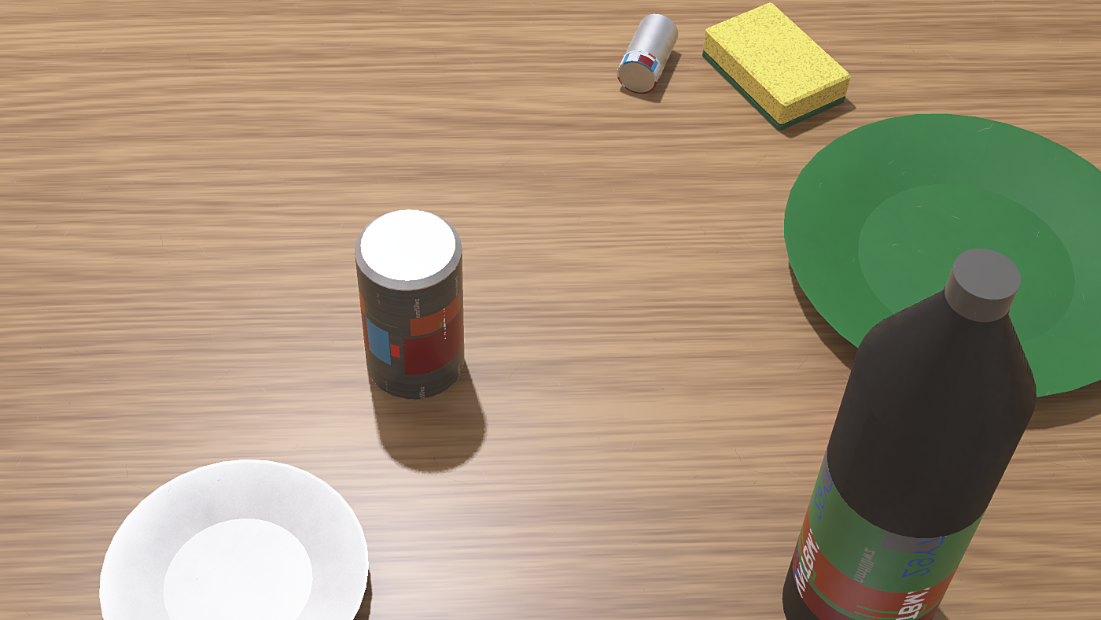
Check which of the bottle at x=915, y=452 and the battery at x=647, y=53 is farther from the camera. The battery.
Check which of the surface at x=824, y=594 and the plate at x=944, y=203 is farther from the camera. The plate at x=944, y=203.
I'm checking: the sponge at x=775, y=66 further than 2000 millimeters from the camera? No.
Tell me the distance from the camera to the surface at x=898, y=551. Roughly 771 millimeters.
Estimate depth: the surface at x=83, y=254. Roughly 1063 millimeters.
